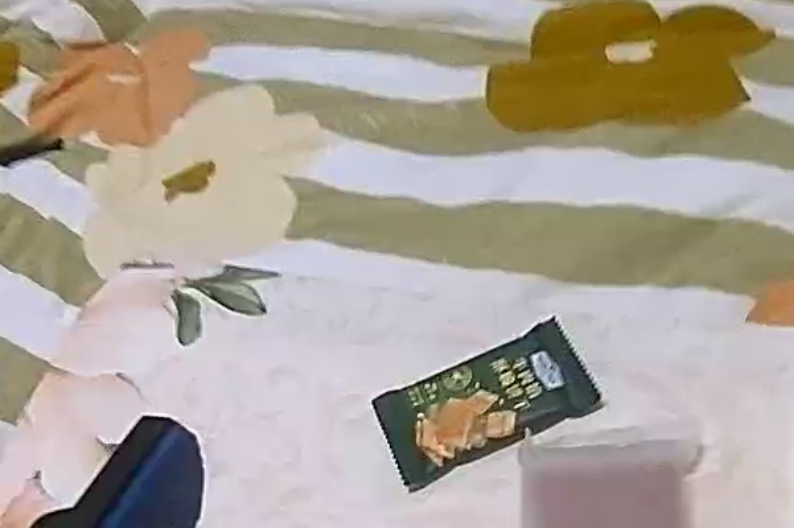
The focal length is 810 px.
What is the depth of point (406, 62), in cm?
89.7
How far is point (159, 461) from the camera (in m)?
0.097
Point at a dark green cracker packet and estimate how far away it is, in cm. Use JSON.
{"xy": [501, 396], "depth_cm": 38.3}
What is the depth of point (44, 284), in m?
0.740
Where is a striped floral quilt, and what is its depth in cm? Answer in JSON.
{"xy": [377, 50], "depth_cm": 91.6}
